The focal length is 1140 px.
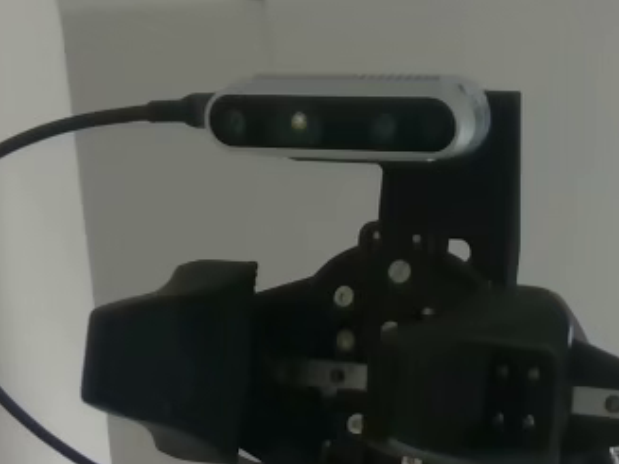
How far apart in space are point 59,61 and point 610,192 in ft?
2.599

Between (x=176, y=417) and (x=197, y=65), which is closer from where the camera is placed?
(x=176, y=417)

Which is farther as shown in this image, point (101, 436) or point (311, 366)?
point (101, 436)

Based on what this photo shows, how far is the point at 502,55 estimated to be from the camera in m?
1.340

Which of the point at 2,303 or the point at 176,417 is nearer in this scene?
the point at 176,417

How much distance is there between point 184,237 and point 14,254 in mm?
721

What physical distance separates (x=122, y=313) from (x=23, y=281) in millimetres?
371

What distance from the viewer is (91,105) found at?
134.8cm

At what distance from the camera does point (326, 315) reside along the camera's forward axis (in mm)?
326

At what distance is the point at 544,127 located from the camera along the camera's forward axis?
1348 millimetres

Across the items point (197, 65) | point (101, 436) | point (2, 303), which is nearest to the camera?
point (2, 303)

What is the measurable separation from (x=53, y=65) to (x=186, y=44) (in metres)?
0.609

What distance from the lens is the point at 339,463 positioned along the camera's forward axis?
1.067 ft

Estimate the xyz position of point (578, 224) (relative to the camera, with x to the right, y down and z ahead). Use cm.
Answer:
(32.2, -1.0, 135.7)

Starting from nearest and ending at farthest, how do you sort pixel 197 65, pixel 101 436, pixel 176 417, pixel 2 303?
pixel 176 417
pixel 2 303
pixel 101 436
pixel 197 65

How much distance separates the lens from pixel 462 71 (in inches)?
52.87

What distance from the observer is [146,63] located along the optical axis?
1344 mm

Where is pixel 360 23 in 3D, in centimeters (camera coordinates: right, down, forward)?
(6.0, -24.1, 134.0)

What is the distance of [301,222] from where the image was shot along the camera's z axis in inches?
53.51

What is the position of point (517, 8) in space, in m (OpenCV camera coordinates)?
(0.243, -0.261, 1.334)

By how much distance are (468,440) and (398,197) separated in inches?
3.46

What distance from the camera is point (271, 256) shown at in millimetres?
1362

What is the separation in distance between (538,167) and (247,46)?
0.368m
